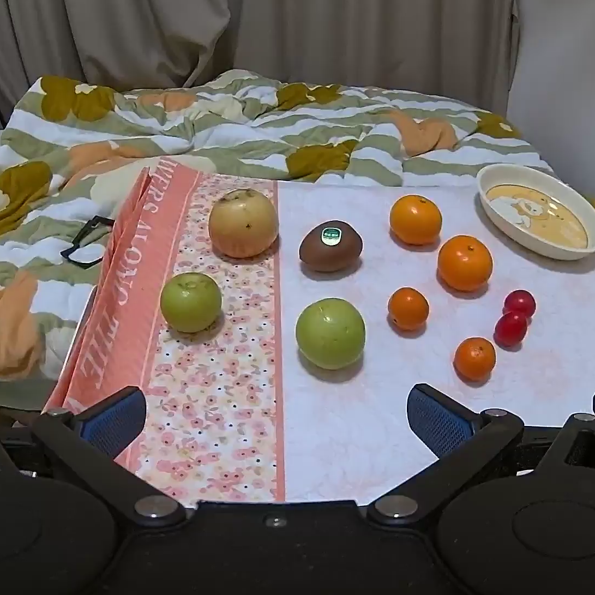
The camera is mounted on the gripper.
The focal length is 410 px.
Is the yellow apple narrow enough to fit between fingers with a 3 cm opening? Write 1 for yes and 0 for no.
0
To move the sticker at pixel [331, 235] onto the spot where the yellow apple at pixel [242, 222] is, which way and how far in camera left/right, up/down and forward/back? I need it in cm. Roughly is fine. Use signs: + is right and down and forward.
-9, -1, 1
